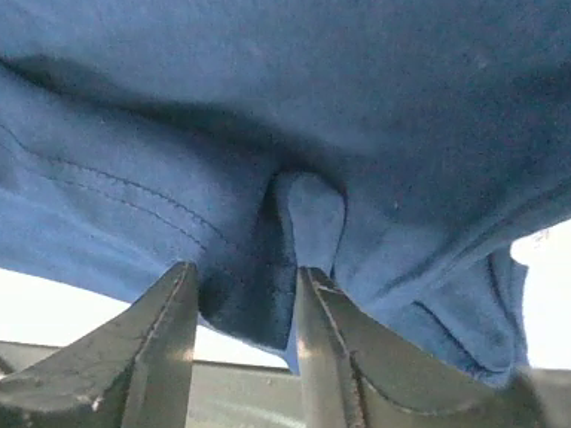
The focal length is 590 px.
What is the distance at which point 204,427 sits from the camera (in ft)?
1.306

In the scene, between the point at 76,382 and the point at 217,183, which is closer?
the point at 76,382

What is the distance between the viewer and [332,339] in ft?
0.313

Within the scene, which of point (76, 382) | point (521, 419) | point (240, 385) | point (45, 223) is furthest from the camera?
point (240, 385)

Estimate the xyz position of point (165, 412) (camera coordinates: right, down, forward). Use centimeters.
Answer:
(-2.0, 3.4, 10.0)

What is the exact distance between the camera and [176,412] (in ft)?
0.374

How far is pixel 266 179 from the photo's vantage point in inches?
6.36

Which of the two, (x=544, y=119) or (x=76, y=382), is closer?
(x=76, y=382)

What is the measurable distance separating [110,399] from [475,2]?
92 mm

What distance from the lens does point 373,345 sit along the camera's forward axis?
9.2 cm

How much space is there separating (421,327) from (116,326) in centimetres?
10.4

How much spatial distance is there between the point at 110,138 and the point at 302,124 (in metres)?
0.060

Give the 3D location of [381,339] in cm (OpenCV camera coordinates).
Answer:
(1.5, 2.0, 9.6)

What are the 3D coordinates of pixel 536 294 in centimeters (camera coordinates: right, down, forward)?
(7.5, 2.4, 18.0)

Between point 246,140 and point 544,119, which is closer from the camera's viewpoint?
point 544,119

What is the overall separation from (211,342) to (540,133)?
213 mm

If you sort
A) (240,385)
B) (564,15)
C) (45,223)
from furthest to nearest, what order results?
(240,385)
(45,223)
(564,15)

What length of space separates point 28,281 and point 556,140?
0.303 m

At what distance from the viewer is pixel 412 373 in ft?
0.263

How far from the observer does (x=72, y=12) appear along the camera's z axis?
14.8 centimetres

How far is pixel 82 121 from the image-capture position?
0.574 feet

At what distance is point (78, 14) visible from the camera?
0.147 metres

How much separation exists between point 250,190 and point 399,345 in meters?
0.077
